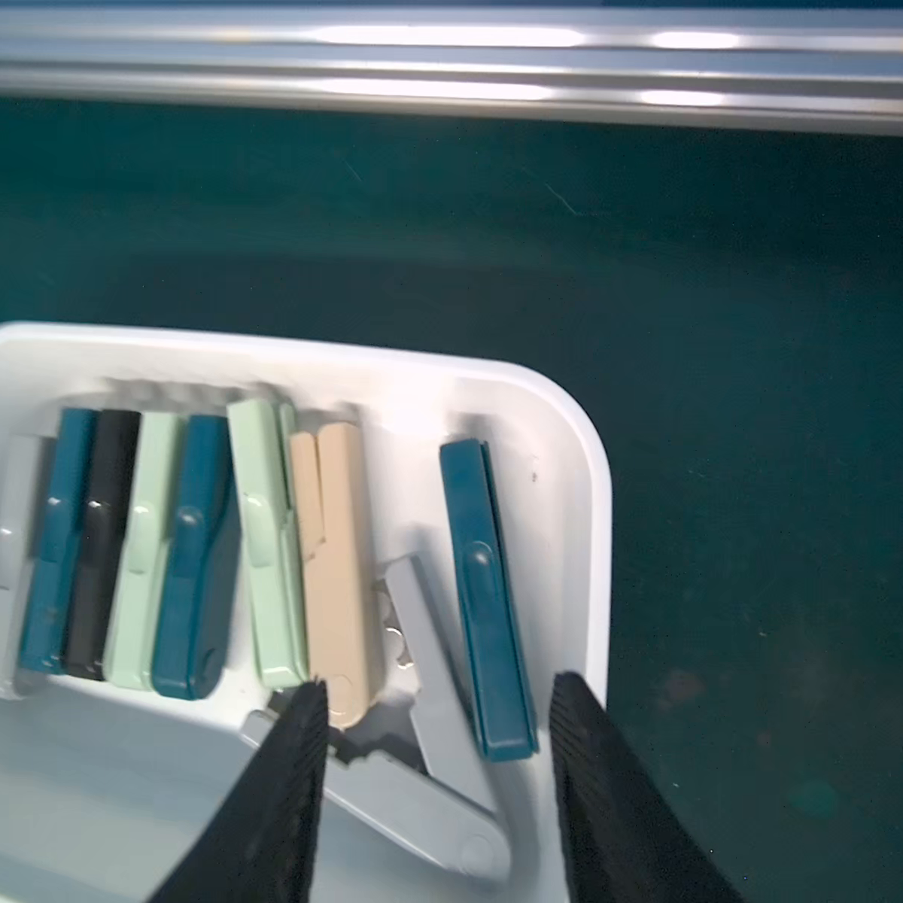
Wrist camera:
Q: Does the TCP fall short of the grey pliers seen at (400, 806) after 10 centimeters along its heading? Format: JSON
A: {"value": false}
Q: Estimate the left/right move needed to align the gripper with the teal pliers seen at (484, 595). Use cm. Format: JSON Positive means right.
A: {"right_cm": 2.8}
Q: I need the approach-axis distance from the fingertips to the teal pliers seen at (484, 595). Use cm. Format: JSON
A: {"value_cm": 12.5}
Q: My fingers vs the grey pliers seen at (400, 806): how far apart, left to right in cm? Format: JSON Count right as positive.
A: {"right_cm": -1.3}
